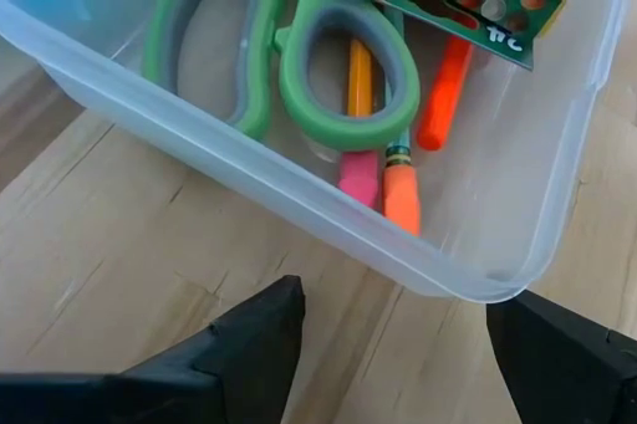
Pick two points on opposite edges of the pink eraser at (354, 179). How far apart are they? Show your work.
Actual size ~ 1.1 cm
Opposite edges: (339, 179), (377, 179)
Apparent size = 377 - 339 = 38 px
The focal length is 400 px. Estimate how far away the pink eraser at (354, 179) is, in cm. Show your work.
Distance from the camera = focal length * actual size / apparent size = 400 * 1.1 / 38 = 11.6 cm
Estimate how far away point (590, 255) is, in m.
0.146
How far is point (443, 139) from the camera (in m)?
0.128
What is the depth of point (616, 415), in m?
0.060
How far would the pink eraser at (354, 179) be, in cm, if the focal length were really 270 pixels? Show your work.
Distance from the camera = focal length * actual size / apparent size = 270 * 1.1 / 38 = 7.8 cm
